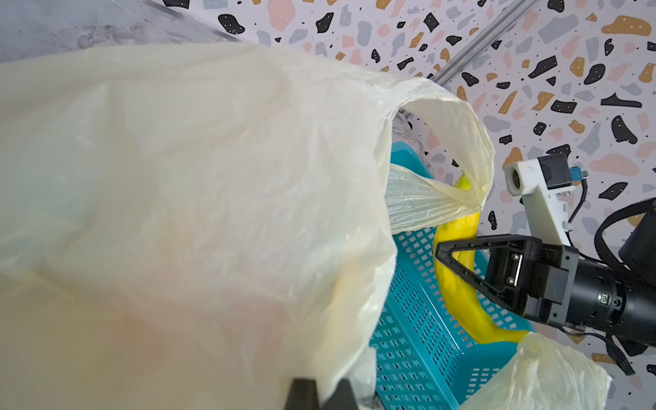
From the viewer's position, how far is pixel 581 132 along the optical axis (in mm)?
684

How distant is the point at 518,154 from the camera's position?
76.1cm

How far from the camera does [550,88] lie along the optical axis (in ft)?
2.347

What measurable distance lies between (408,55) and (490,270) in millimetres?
600

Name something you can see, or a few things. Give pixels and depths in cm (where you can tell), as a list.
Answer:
- yellow banana (461,299): 33.3 cm
- teal perforated basket (417,334)

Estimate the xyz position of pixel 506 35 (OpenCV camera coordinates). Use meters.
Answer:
(0.441, -0.391, 0.767)

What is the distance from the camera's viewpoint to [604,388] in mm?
175

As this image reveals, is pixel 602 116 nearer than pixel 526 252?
No

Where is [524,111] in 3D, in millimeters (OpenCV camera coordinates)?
(470, -210, 750)

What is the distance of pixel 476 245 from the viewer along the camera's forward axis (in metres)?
0.309

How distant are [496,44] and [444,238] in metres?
0.683

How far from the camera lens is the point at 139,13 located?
394mm

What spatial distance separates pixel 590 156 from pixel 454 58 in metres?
0.379

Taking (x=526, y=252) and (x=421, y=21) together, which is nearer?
(x=526, y=252)

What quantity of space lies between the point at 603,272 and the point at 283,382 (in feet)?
1.029

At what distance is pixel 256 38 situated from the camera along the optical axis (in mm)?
567

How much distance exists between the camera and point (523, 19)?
2.435ft

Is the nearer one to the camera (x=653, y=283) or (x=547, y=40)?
(x=653, y=283)
